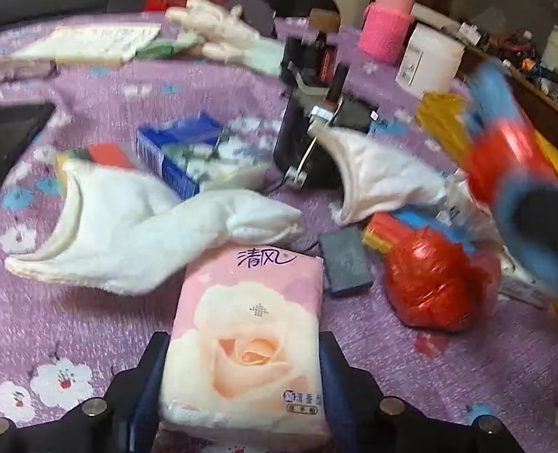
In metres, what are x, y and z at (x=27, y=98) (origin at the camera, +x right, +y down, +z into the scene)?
(-0.237, -0.131, 0.247)

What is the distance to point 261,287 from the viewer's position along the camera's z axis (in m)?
0.12

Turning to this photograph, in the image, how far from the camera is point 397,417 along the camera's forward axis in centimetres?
7.1

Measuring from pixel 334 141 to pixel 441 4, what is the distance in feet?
5.46

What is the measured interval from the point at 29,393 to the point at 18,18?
155.2 centimetres

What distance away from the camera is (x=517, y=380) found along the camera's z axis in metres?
0.16

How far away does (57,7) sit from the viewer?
0.96 m

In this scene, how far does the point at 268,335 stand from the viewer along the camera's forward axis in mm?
110

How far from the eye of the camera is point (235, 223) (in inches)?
5.44

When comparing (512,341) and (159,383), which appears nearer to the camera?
(159,383)

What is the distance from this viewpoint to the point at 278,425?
89 millimetres

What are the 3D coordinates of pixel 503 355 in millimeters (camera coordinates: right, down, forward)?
(142, 76, 169)

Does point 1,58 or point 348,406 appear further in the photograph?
point 1,58

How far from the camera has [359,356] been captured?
0.15 meters

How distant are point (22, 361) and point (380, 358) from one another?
164mm

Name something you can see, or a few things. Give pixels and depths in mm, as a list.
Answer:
- pink tissue pack (245, 349): 105 mm

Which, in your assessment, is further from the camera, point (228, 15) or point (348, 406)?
point (228, 15)

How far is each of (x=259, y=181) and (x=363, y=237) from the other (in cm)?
7.0
